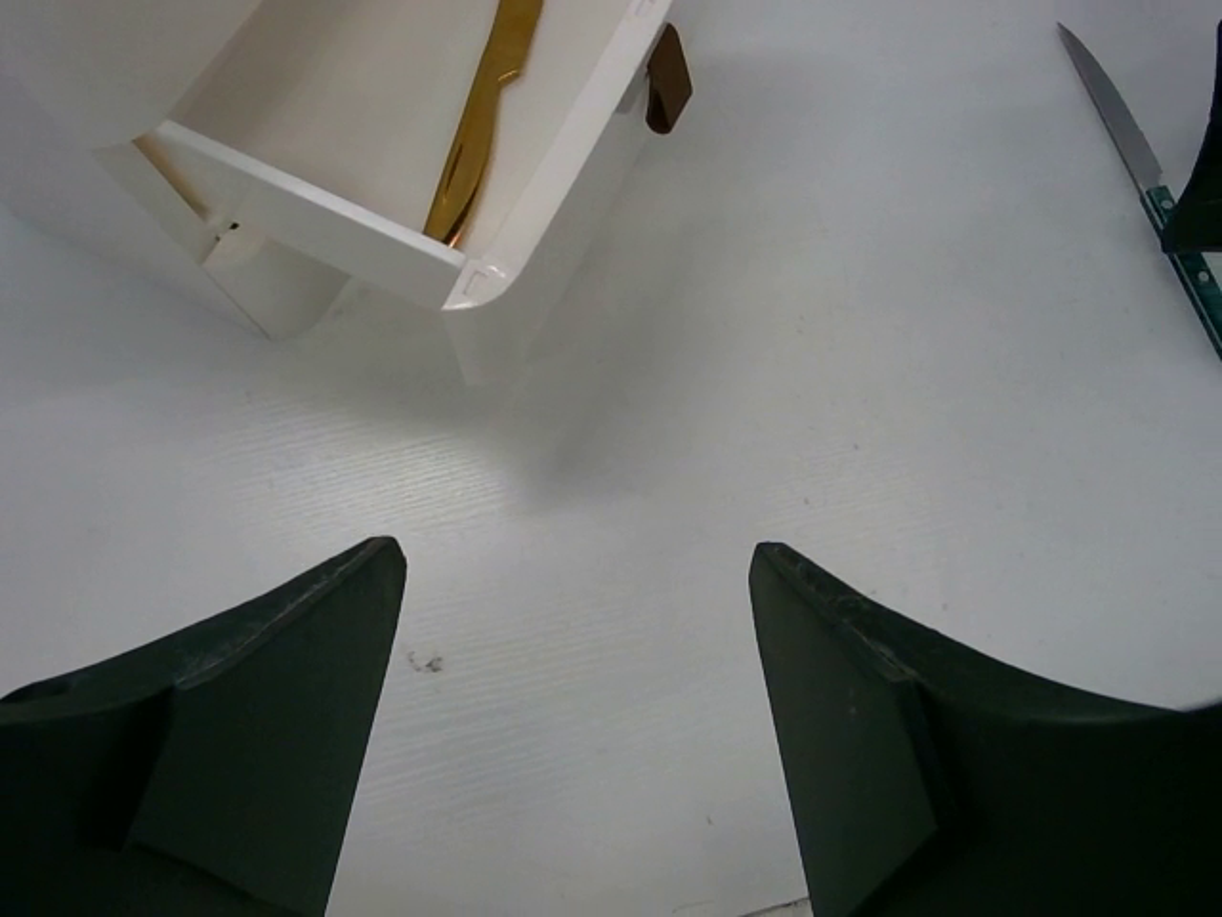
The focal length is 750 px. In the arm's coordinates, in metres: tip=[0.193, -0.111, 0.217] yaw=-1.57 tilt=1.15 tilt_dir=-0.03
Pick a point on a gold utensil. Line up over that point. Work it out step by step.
Gold utensil: at (506, 52)
Going straight down, the gripper lands at: (570, 622)
Error right in the image ≈ -0.031 m
Error up in the image ≈ 0.233 m
Image right, in the arm's axes = (cos(yaw), sin(yaw)) = (cos(-1.57), sin(-1.57)) = (0.001, -1.000)
Image up, in the arm's axes = (-sin(yaw), cos(yaw)) = (1.000, 0.001)
Move = error right × image right + error up × image up = -0.031 × (0.001, -1.000) + 0.233 × (1.000, 0.001) = (0.233, 0.031) m
New position = tip + move = (0.193, -0.111) + (0.233, 0.031) = (0.426, -0.080) m
Length of the move = √(0.233² + 0.031²) = 0.235 m
Lined up before moving (within 0.02 m)? 0.235 ≥ 0.02, so no
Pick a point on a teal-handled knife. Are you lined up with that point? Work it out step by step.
Teal-handled knife: at (1190, 266)
Going straight down, the gripper lands at: (570, 622)
Error right in the image ≈ 0.333 m
Error up in the image ≈ 0.189 m
Image right, in the arm's axes = (cos(yaw), sin(yaw)) = (cos(-1.57), sin(-1.57)) = (0.001, -1.000)
Image up, in the arm's axes = (-sin(yaw), cos(yaw)) = (1.000, 0.001)
Move = error right × image right + error up × image up = 0.333 × (0.001, -1.000) + 0.189 × (1.000, 0.001) = (0.189, -0.333) m
New position = tip + move = (0.193, -0.111) + (0.189, -0.333) = (0.382, -0.444) m
Length of the move = √(0.189² + (-0.333)²) = 0.383 m
Lined up (within 0.02 m)? 0.383 ≥ 0.02, so no
